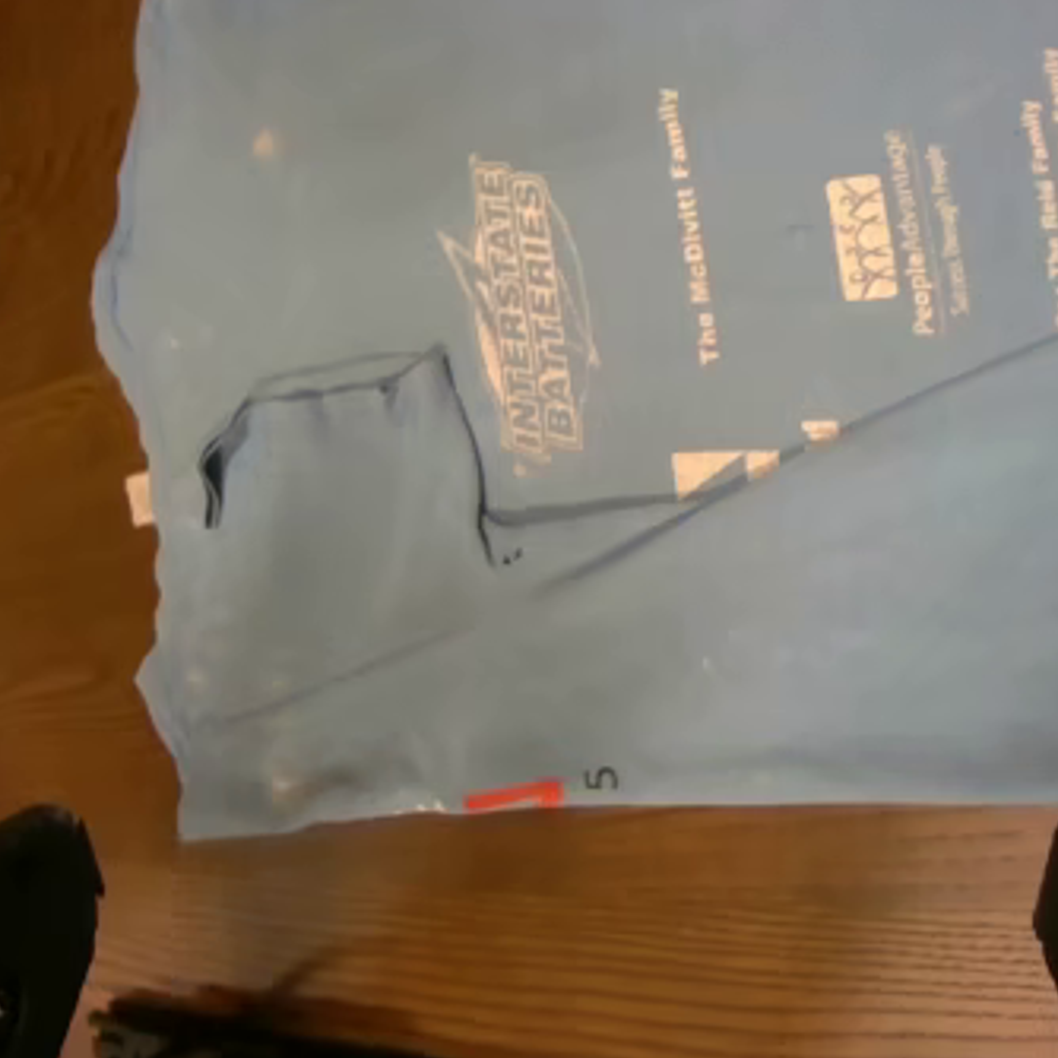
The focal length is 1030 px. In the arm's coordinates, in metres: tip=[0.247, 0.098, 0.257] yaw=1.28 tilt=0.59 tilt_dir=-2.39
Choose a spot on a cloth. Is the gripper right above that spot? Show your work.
Cloth: pixel (917, 312)
Where the gripper would land: (994, 496)
Offset right in the picture ~ -0.026 m
Offset up in the picture ~ 0.057 m
Picture right, in the arm's axes = (cos(yaw), sin(yaw)) = (cos(1.28), sin(1.28)) = (0.287, 0.958)
Picture up, in the arm's axes = (-sin(yaw), cos(yaw)) = (-0.958, 0.287)
Move = offset right * picture right + offset up * picture up = -0.026 * (0.287, 0.958) + 0.057 * (-0.958, 0.287) = (-0.062, -0.009) m
Goal = tip + move = (0.247, 0.098) + (-0.062, -0.009) = (0.185, 0.089) m
Length of the move = sqrt((-0.062)**2 + (-0.009)**2) = 0.063 m
Lined up (within 0.02 m)? 0.063 >= 0.02, so no
